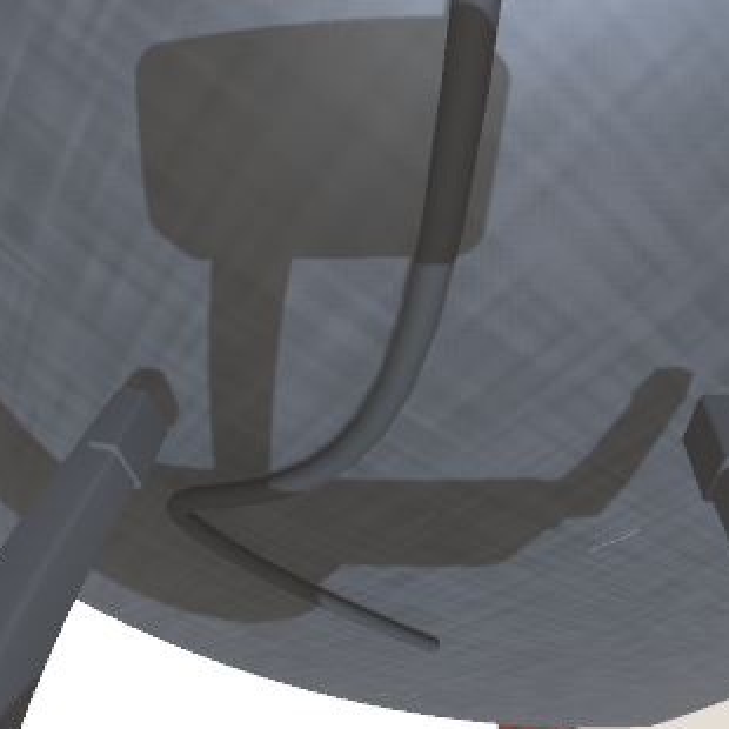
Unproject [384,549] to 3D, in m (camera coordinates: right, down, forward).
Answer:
(0.004, 0.055, 0.153)

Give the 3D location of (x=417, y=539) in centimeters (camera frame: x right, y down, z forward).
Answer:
(1.4, 5.1, 14.7)

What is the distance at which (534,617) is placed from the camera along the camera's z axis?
0.19 m

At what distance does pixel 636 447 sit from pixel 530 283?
2.21 inches

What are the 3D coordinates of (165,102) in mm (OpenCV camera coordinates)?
(-33, -40, 73)

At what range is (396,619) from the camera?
193 millimetres

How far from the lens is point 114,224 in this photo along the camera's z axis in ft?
0.29

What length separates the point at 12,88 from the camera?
7.4 centimetres

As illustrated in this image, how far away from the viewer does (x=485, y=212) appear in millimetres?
79

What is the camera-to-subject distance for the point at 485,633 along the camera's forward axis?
20.0cm

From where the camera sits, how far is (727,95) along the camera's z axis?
0.06 m

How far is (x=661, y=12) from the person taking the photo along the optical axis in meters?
0.05

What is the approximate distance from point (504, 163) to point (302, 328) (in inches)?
1.89

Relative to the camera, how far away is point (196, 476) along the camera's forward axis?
0.457ft
